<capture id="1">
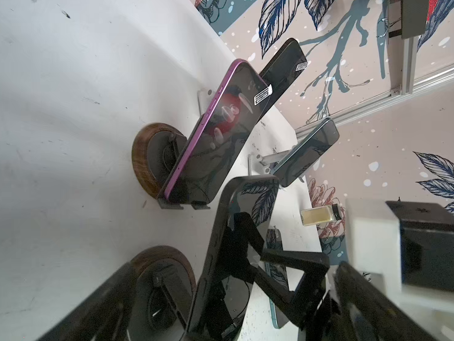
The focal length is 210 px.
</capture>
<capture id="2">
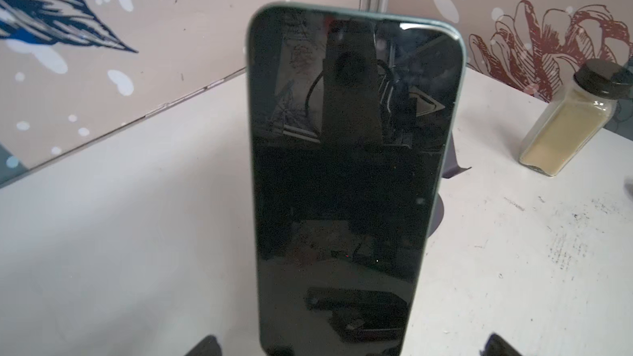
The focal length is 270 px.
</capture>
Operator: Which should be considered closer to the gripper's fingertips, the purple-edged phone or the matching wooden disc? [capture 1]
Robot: purple-edged phone
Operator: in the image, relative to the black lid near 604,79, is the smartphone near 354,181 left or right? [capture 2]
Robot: left
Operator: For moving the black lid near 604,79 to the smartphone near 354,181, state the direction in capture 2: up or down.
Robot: down
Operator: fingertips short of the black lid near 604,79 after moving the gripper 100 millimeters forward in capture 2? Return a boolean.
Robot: True
